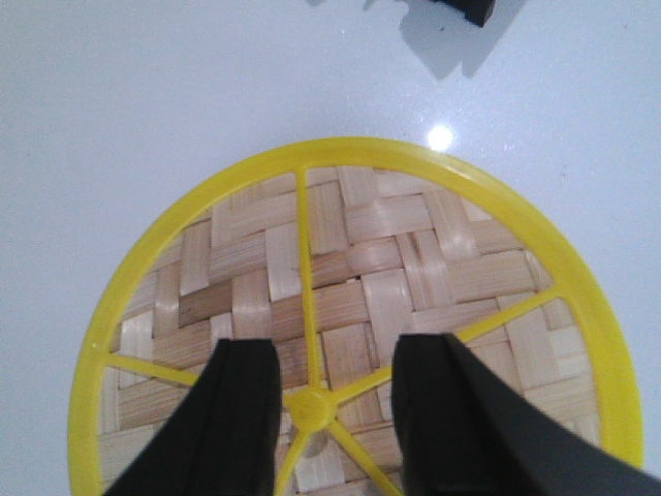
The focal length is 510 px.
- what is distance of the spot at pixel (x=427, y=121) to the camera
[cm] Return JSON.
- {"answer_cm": 36.4}
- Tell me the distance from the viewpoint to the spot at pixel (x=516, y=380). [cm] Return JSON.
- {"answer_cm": 17.2}
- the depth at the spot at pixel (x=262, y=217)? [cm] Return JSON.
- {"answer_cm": 20.4}
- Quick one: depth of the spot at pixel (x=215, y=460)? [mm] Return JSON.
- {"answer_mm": 75}
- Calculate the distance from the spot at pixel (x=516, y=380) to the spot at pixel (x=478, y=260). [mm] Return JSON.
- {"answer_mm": 43}
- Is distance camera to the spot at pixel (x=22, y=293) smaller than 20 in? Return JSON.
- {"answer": true}
